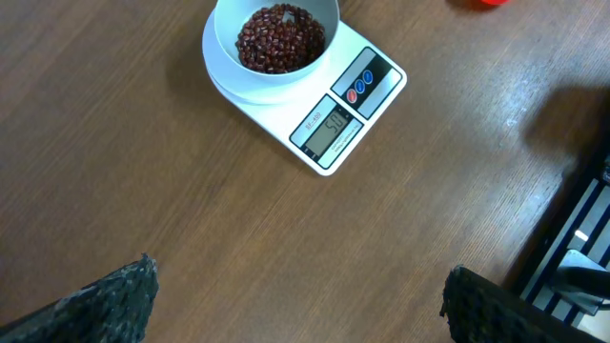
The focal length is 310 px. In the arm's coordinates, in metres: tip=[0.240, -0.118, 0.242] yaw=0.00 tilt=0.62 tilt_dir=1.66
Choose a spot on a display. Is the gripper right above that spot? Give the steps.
Display: pixel (331, 128)
Spot straight below the gripper: (318, 239)
Gap right in the image: about 0.015 m
Gap up in the image: about 0.122 m
Image right, in the arm's axes = (cos(yaw), sin(yaw)) = (cos(0.00), sin(0.00)) = (1.000, 0.000)
Image up, in the arm's axes = (-sin(yaw), cos(yaw)) = (0.000, 1.000)
Move = gap right * image right + gap up * image up = 0.015 * (1.000, 0.000) + 0.122 * (0.000, 1.000) = (0.015, 0.122) m
Target = tip + move = (0.240, -0.118) + (0.015, 0.122) = (0.255, 0.004) m
Distance to move = sqrt(0.015^2 + 0.122^2) = 0.123 m
Lined up (within 0.02 m)? 0.123 >= 0.02, so no
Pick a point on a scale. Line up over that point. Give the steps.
Scale: pixel (318, 112)
Spot straight below the gripper: (318, 239)
Gap right in the image: about 0.001 m
Gap up in the image: about 0.139 m
Image right, in the arm's axes = (cos(yaw), sin(yaw)) = (cos(0.00), sin(0.00)) = (1.000, 0.000)
Image up, in the arm's axes = (-sin(yaw), cos(yaw)) = (0.000, 1.000)
Move = gap right * image right + gap up * image up = 0.001 * (1.000, 0.000) + 0.139 * (0.000, 1.000) = (0.001, 0.139) m
Target = tip + move = (0.240, -0.118) + (0.001, 0.139) = (0.241, 0.021) m
Distance to move = sqrt(0.001^2 + 0.139^2) = 0.139 m
Lined up before the move (within 0.02 m)? 0.139 >= 0.02, so no
